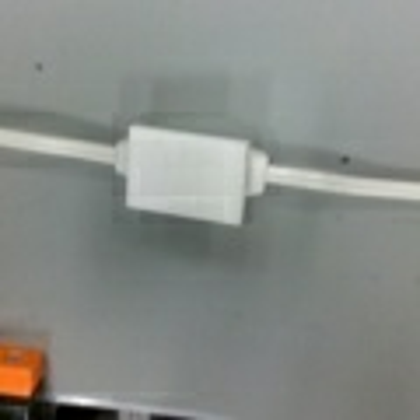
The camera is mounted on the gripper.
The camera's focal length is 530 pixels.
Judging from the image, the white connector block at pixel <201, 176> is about 5 centimeters long.
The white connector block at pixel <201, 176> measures 3 centimeters across.
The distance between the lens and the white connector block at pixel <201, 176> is 19 centimeters.
